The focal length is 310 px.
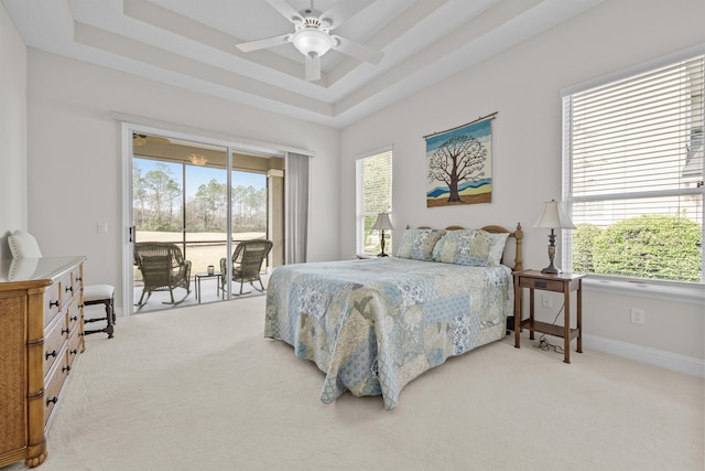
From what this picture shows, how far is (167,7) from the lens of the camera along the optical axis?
3.23m

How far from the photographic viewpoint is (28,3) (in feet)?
8.50

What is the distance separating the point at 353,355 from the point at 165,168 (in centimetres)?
367

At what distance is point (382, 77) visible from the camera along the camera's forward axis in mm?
4125

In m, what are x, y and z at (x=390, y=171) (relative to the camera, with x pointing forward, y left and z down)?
(4.73, -0.57, -0.96)

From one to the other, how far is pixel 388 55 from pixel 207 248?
3.43 metres

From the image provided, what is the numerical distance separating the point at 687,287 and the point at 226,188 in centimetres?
492

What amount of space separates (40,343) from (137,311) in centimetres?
284

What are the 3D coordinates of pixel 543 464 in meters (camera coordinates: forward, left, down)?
(1.36, -0.83, 1.00)

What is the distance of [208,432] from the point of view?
62.9 inches

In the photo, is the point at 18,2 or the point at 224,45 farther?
the point at 224,45

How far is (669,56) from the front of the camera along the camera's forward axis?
2275 millimetres

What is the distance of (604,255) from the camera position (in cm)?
265

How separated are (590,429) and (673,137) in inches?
86.2

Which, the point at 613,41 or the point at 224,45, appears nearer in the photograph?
the point at 613,41

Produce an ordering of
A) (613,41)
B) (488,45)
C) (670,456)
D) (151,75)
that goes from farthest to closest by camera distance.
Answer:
(151,75), (488,45), (613,41), (670,456)

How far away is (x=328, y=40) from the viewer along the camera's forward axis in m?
2.52

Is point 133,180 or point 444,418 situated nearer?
point 444,418

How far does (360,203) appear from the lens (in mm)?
5312

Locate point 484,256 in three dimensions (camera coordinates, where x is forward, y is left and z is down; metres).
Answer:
(3.01, -1.26, 0.20)

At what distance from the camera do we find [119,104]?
12.1 feet

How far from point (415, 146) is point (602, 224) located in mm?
2317

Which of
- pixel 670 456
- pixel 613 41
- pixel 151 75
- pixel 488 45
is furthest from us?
pixel 151 75
